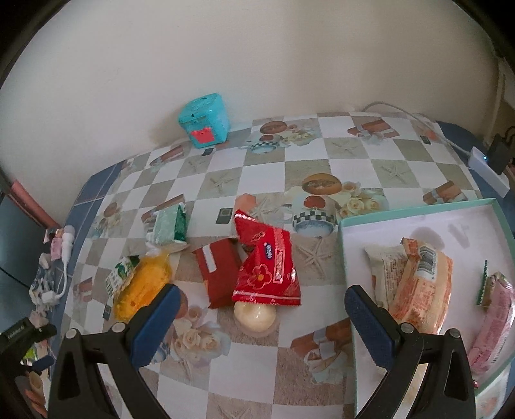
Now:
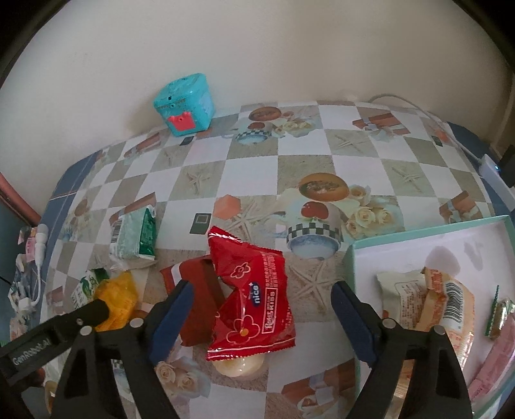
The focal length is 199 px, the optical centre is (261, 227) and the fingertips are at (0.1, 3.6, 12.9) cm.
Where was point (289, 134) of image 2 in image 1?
[294, 144]
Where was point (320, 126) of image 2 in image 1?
[319, 136]
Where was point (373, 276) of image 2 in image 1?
[361, 248]
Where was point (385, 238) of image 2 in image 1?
[369, 216]
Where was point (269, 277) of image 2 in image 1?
[278, 241]
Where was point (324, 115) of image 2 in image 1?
[323, 126]
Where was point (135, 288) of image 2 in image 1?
[169, 267]
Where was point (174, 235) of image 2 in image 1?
[202, 225]
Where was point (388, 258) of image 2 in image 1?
[375, 235]
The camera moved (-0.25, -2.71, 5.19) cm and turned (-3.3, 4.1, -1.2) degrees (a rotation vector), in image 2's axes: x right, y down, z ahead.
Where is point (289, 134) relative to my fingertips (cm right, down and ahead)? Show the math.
In image 1: (294, 144)
Lens distortion: small
Corrected for the turn = (294, 144) rotated by (3.3, -4.1, 1.2) degrees = (282, 132)
Parallax in x = 282 - 289 = -7 px, too small to triangulate
Estimated depth ≈ 25.3 cm
Right of the camera ≈ 4.0 cm
Down from the camera ≈ -12.9 cm
From the fingertips = (right, down, depth) - fingertips = (4.0, -12.9, 25.3) - (0.1, 3.6, 12.9) = (3.9, -16.5, 12.4) cm
Between the fingers? no
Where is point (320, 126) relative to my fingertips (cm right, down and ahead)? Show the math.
In image 1: (319, 136)
Lens distortion: too large to triangulate
Estimated depth ≈ 25.4 cm
Right of the camera ≈ 8.6 cm
Down from the camera ≈ -14.6 cm
From the fingertips = (right, down, depth) - fingertips = (8.6, -14.6, 25.4) - (0.1, 3.6, 12.9) = (8.5, -18.2, 12.5) cm
Between the fingers? no
